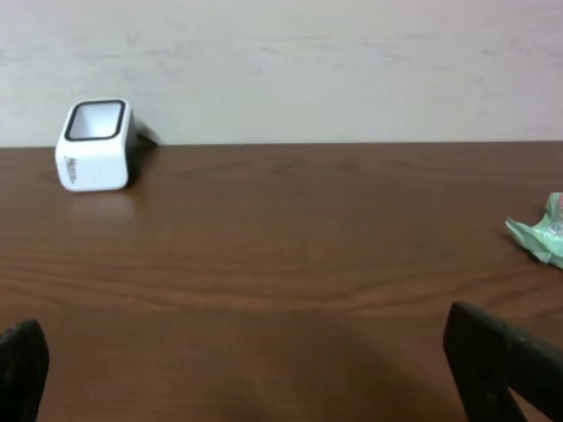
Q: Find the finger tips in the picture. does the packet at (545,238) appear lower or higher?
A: Higher.
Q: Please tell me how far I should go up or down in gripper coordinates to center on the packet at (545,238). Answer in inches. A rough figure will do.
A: 4 inches down.
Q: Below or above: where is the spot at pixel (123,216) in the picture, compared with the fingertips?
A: Above.
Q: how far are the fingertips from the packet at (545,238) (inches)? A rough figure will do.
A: 14 inches.
